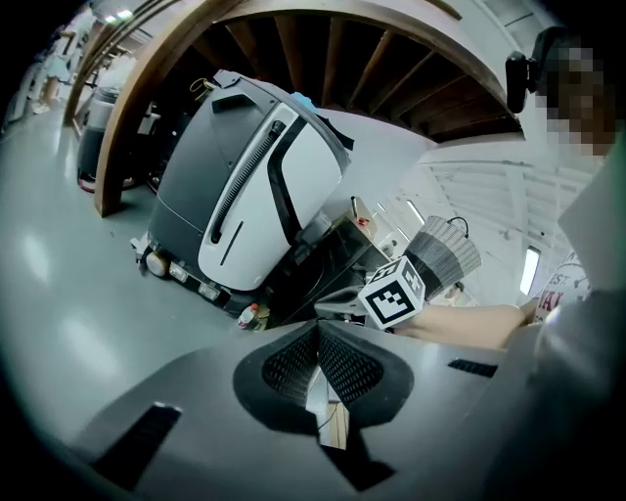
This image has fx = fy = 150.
Of point x=245, y=270 and point x=189, y=223, the one nearer the lens is point x=189, y=223.
The distance from the camera to point x=408, y=293 is 16.3 centimeters.
Point x=393, y=146 appears at a camera distance of 150.8 centimeters.
Measured in 3D, the distance from point x=309, y=174 to point x=245, y=270 is 49.4 centimeters.
From the camera's viewpoint, the closer of point x=421, y=213 and point x=309, y=174 is point x=309, y=174.
